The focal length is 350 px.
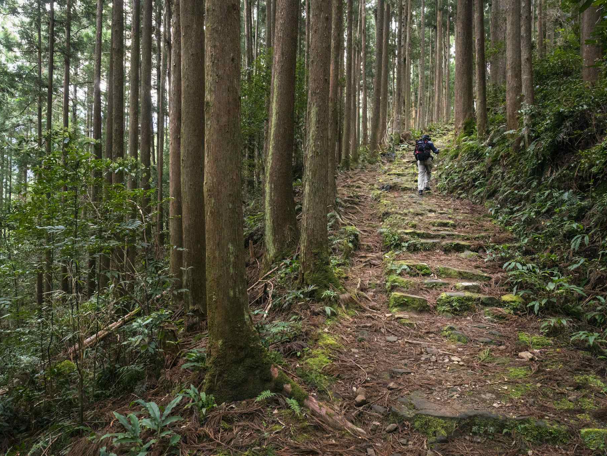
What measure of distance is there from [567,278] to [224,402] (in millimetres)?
4474

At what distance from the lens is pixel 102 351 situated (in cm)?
441

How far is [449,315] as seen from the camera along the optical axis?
4.72 meters

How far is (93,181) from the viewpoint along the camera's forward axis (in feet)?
14.2

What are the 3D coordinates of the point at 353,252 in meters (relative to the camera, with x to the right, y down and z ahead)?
(1.00, 0.49, 6.87)

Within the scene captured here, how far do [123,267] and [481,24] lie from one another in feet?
41.3

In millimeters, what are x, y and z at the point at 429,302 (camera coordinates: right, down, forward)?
(1847, 1089, 5011)

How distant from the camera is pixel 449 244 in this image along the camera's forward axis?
661cm

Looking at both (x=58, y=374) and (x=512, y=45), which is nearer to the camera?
(x=58, y=374)

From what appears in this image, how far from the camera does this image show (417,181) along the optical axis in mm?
11255

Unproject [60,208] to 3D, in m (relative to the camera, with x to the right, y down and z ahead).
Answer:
(-2.88, -0.23, 4.18)

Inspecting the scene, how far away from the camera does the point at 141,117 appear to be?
984cm

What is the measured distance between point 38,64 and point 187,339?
1520cm

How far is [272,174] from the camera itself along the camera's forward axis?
21.3ft

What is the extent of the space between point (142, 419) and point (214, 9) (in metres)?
3.37

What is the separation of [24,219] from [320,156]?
3.80 metres

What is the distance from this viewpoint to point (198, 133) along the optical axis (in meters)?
5.33

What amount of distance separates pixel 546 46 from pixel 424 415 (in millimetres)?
19230

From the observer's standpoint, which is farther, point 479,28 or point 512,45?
point 479,28

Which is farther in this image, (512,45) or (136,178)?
(512,45)

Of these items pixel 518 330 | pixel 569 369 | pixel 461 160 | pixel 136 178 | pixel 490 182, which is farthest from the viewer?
pixel 461 160

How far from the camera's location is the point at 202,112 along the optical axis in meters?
5.36

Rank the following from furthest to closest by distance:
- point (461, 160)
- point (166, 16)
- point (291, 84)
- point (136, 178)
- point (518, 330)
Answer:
point (166, 16), point (461, 160), point (291, 84), point (136, 178), point (518, 330)
